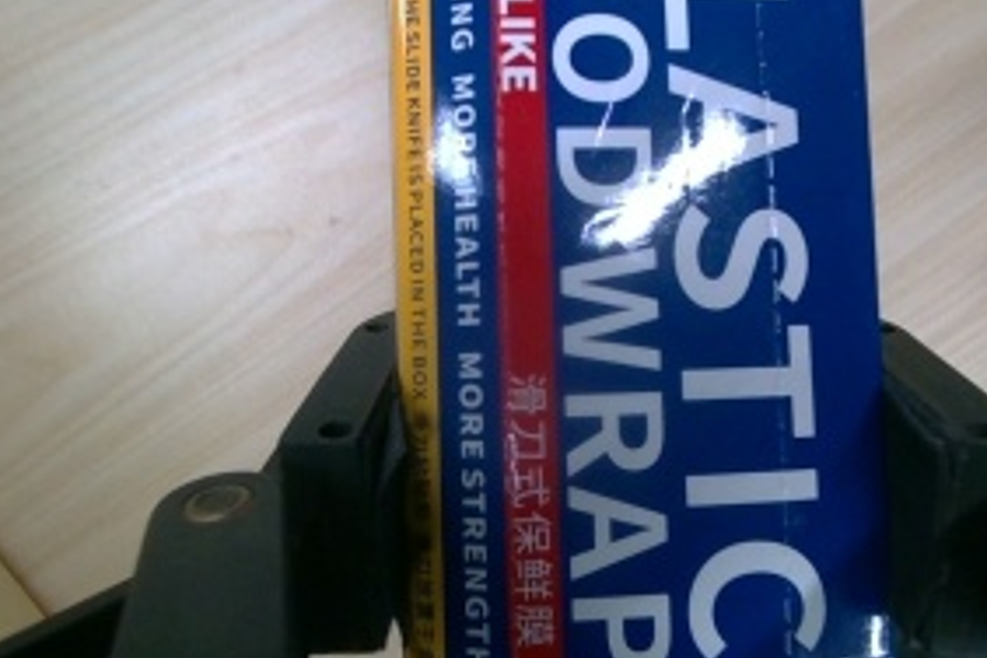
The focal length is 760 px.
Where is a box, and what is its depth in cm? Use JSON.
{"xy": [642, 330], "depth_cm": 8.3}
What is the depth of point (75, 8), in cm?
22.3
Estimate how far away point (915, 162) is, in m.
0.290
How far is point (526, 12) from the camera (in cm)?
8.4
